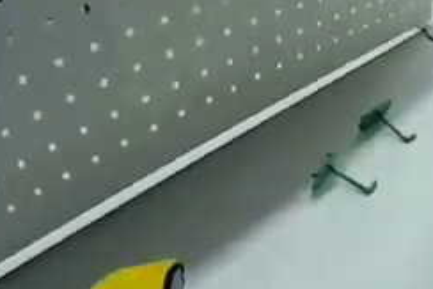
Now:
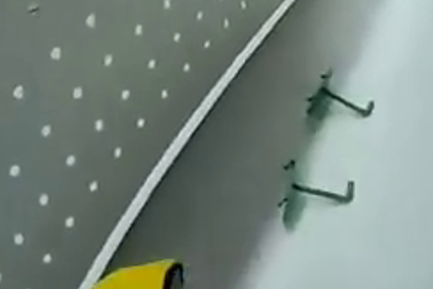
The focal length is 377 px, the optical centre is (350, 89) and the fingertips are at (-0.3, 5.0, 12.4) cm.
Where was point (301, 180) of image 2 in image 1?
[336, 166]
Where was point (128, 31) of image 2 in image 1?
[220, 29]
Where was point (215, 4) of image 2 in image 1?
[293, 37]
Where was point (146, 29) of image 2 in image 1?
[233, 33]
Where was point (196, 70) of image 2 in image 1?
[264, 82]
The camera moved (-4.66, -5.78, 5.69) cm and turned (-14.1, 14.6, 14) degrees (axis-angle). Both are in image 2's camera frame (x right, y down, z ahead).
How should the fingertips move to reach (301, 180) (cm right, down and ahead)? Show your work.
Same point in image 1: (336, 166)
Lens distortion: small
With the camera's turn undone = (336, 166) rotated by (14.1, -14.6, -14) degrees = (247, 87)
Disparity in y = 87 − 180 = -93 px
Pixels from centre = 87 − 89 = -2 px
Depth = (focal length × move down − pixels from centre × move ahead) / disparity = (377 × (-5.78) − (-2) × 5.69) / (-93) = (-2179.06 − (-11.38)) / (-93) = -2167.68 / (-93) = 23.3 cm
Right of the camera ≈ -3.1 cm
Down from the camera ≈ 5.8 cm
Offset = (right, down, depth) − fingertips = (-3.1, 5.8, 23.3) − (-0.3, 5.0, 12.4) = (-2.8, 0.8, 10.9) cm
Would closing now pinch that exact spot? no
